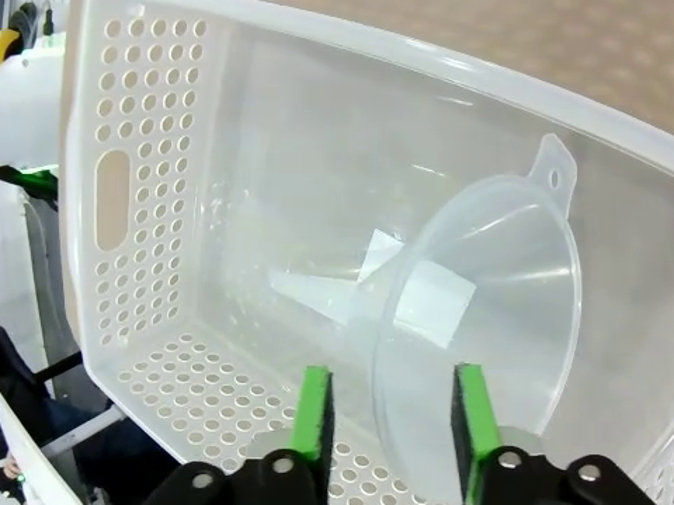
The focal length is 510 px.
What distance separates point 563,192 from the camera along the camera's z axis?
171 mm

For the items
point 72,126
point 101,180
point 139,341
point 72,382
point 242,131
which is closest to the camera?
point 72,126

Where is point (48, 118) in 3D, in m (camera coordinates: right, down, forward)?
(-0.319, -0.149, 0.486)

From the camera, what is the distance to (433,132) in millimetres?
194

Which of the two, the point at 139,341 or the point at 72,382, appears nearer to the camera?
the point at 139,341

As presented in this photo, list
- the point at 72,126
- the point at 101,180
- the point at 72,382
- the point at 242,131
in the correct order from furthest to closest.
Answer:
the point at 72,382, the point at 242,131, the point at 101,180, the point at 72,126

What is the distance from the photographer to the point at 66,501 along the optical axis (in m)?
1.167

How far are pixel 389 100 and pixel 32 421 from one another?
6.319 feet

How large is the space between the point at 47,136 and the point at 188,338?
0.347 metres

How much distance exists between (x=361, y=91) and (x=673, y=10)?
128mm

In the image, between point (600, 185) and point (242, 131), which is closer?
point (600, 185)

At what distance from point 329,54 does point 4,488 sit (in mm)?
2229

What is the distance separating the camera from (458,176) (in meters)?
0.193

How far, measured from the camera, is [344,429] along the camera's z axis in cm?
26.7

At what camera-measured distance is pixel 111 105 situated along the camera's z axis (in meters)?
0.209

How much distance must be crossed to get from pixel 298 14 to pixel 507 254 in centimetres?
11.9

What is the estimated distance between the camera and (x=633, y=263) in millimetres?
162

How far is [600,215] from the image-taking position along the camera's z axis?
165 mm

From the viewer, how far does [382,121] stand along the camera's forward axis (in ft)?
0.676

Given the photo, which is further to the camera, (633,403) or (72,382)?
(72,382)

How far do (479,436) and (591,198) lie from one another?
0.336 feet

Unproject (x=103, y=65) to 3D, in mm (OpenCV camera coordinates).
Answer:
(-102, -81, 195)

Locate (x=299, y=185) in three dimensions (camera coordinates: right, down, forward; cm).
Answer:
(-1.8, -3.2, 24.0)
